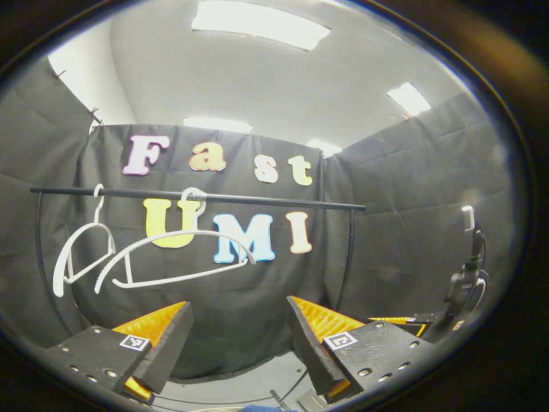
### Is point <210, 277> at less than 500 mm from the camera? (yes/no)
No.

### How far back from the lens is point <266, 254> (mm)? Tell me briefly.
About 1065 mm from the camera.

### What's the camera depth reading for point <86, 258> (mm)? Tell me briefly.
Depth: 556 mm.

### does point <302, 217> sit closer to the lens than point <180, 183> does
(yes/no)
No.

### Let me check the distance from point <210, 277> to point <266, 254>. I need it in mm. Tell me briefly.
Estimated: 369 mm.

### Need depth of point <302, 234> from the camera. I need it in mm. Tell me briefly.
1196 mm from the camera.

### Estimate the real-world distance between point <86, 258> and point <180, 183>. I need it in mm. Tell me briefly.
They're about 786 mm apart.

